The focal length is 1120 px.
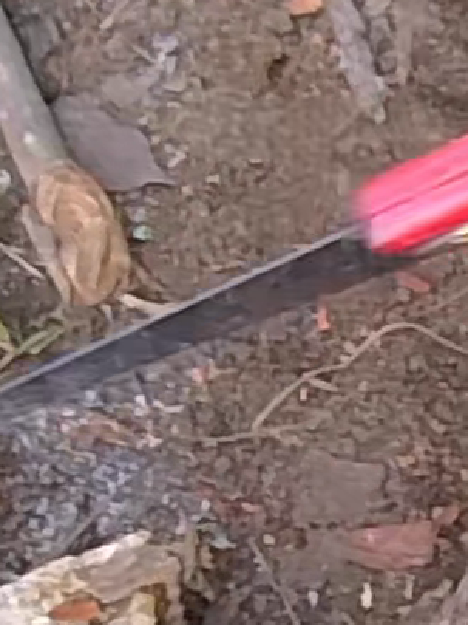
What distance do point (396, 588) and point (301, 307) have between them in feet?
0.49

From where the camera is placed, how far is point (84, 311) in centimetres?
58.8

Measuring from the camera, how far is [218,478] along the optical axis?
0.56 meters

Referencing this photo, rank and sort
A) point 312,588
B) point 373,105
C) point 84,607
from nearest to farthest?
point 84,607 < point 312,588 < point 373,105

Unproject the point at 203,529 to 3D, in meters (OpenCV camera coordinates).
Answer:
(-0.015, 0.108, 0.551)

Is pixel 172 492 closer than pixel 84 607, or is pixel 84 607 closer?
pixel 84 607

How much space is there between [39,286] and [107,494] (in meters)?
0.12

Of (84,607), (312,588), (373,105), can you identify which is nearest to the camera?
(84,607)

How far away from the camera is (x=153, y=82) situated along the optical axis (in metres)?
0.63

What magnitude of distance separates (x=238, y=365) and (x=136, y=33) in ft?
0.68

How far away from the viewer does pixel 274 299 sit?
580 millimetres

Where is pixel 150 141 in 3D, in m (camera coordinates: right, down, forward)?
(-0.046, -0.093, 0.613)

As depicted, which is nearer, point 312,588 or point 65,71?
point 312,588

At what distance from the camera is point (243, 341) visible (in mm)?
573

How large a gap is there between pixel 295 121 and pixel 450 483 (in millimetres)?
214

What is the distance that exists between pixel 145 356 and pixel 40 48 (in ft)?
0.63

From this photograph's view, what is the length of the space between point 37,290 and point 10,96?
0.335 ft

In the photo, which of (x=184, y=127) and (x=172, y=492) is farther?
(x=184, y=127)

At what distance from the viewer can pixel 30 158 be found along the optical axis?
0.57 m

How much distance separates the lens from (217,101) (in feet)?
2.05

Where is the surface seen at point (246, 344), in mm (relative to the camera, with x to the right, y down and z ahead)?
(6, 16, 573)

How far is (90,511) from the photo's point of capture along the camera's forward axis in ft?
1.82

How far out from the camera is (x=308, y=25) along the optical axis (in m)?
0.64
